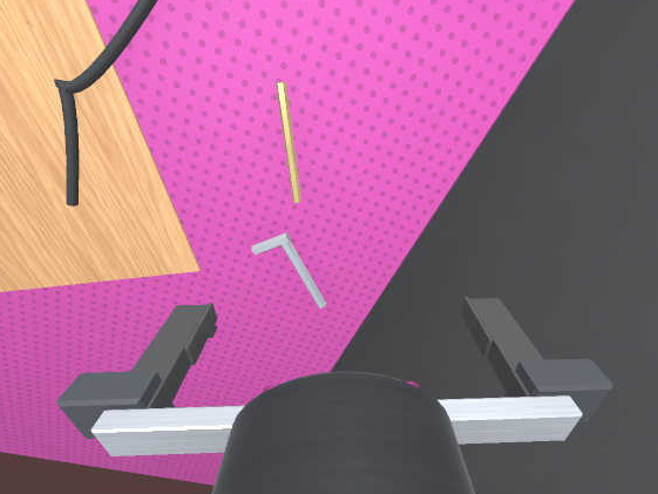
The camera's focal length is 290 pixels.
what is distance of the hex key @ column 294, row 261 to the camera
1. 16 cm
2. 11 cm
3. 33 cm
4. 23 cm
4. 23 cm
Depth estimate for pixel column 352, row 22, please.
1. 34 cm
2. 16 cm
3. 7 cm
2. 16 cm
Please estimate how far the hex key @ column 294, row 261 lies from pixel column 153, row 472.
1. 41 cm
2. 24 cm
1. 41 cm
Checking: how far is pixel column 81, row 258 from my camera right now?
1. 24 cm
2. 45 cm
1. 24 cm
Where along the depth axis is pixel column 94, row 457, counting from the camera?
1. 66 cm
2. 40 cm
2. 40 cm
Pixel column 153, row 472 closer than pixel column 231, row 120?
1. No
2. Yes
1. No
